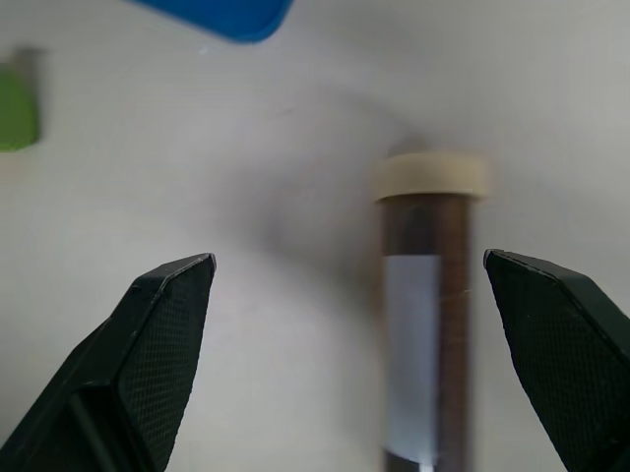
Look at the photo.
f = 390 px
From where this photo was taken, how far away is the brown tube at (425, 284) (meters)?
0.114 m from the camera.

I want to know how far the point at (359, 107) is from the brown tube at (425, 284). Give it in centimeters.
7.1 cm or so.

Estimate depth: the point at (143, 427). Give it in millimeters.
It's about 62 mm away.

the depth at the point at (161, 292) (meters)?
Somewhere near 0.070 m.

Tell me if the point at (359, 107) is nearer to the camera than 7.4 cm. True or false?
False.

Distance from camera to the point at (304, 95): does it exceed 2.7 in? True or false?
True.

